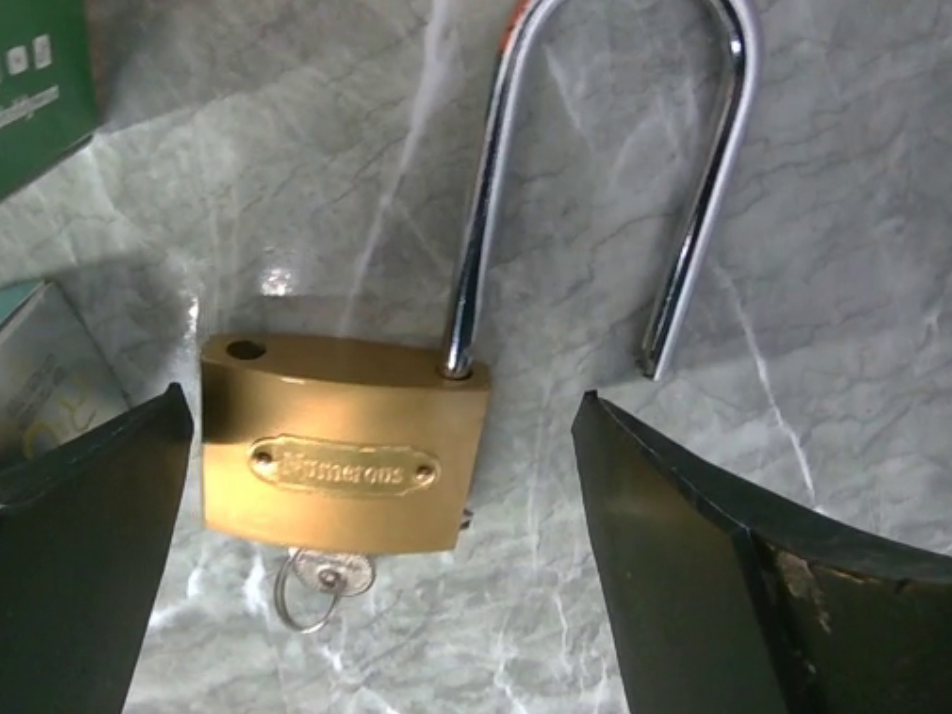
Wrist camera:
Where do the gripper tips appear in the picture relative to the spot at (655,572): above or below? above
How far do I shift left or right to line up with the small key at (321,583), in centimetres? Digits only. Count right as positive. -1.5
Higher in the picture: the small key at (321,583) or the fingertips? the fingertips
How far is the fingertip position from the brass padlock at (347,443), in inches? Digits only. 0.3
